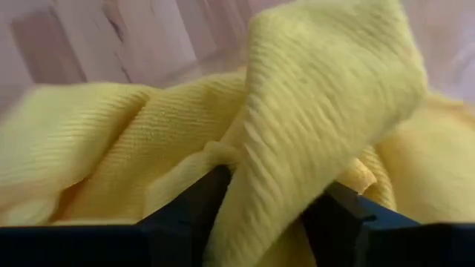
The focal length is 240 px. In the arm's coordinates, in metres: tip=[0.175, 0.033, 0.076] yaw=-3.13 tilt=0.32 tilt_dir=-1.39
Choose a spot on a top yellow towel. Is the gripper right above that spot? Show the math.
Top yellow towel: at (312, 111)
Spot straight below the gripper: (265, 175)
Offset right in the picture ≈ 0.012 m
Offset up in the picture ≈ 0.026 m
Picture right, in the arm's axes = (cos(yaw), sin(yaw)) = (cos(-3.13), sin(-3.13)) = (-1.000, -0.012)
Picture up, in the arm's axes = (-sin(yaw), cos(yaw)) = (0.012, -1.000)
Move = offset right * picture right + offset up * picture up = 0.012 * (-1.000, -0.012) + 0.026 * (0.012, -1.000) = (-0.012, -0.026) m
Goal = tip + move = (0.175, 0.033) + (-0.012, -0.026) = (0.163, 0.007) m
Length of the move = sqrt((-0.012)^2 + (-0.026)^2) = 0.029 m
Lined up (within 0.02 m)? 0.029 >= 0.02, so no
